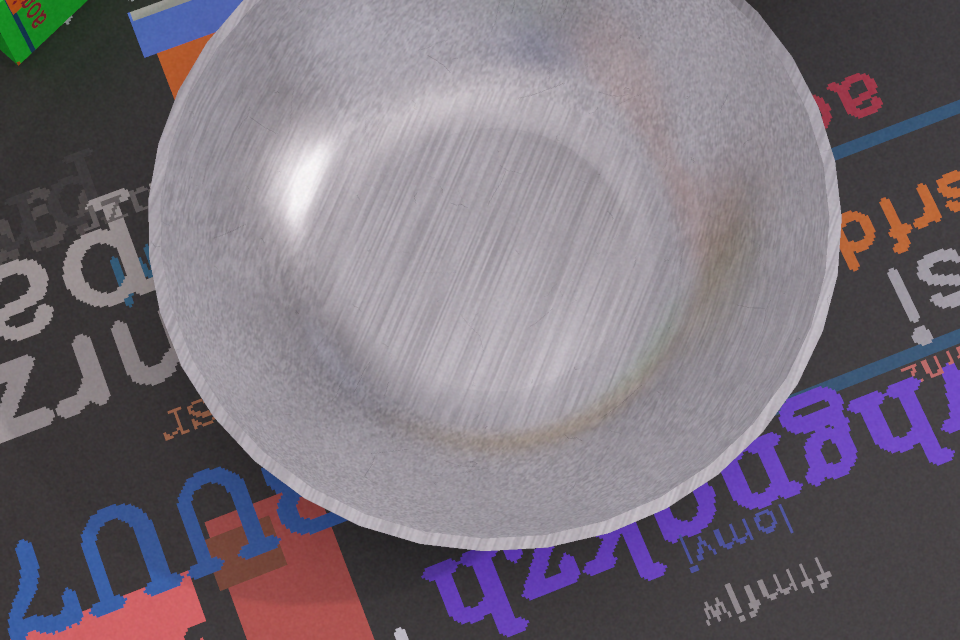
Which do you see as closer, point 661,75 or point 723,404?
point 723,404

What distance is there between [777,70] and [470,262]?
94mm

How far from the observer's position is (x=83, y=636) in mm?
513

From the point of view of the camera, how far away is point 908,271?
0.540m

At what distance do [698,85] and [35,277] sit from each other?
183 millimetres

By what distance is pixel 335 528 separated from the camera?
0.521m

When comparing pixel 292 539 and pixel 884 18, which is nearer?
pixel 292 539

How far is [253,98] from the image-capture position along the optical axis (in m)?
0.529

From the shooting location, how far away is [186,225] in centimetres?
51.2

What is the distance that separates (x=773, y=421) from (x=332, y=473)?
118 mm

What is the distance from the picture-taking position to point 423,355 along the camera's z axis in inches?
20.87

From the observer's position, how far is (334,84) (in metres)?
0.541

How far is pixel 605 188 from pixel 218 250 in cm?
10.5

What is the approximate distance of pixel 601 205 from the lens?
54.2 cm

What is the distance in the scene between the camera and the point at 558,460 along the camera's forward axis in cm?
51.2

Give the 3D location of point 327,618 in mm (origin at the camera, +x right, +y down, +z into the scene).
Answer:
(-39, 76, 514)

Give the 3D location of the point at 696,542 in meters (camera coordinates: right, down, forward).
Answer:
(0.055, 0.057, 0.519)

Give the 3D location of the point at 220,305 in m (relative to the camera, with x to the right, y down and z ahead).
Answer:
(-0.066, -0.004, 0.513)

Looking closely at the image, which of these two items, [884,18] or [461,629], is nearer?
[461,629]

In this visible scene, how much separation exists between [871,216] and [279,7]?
6.57 inches

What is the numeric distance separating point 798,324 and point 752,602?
0.239 ft
